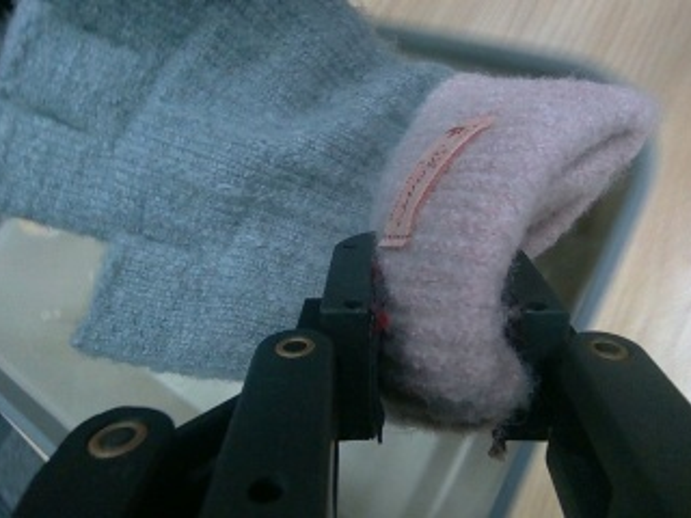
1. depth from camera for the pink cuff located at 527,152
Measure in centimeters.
Approximately 9 cm.
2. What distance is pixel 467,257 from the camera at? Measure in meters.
Approximately 0.08 m.
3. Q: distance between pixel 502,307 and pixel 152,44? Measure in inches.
Approximately 3 in.
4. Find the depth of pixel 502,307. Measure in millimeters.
Approximately 80 mm.
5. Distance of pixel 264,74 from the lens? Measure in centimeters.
Approximately 11 cm.
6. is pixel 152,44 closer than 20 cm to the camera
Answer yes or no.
Yes.
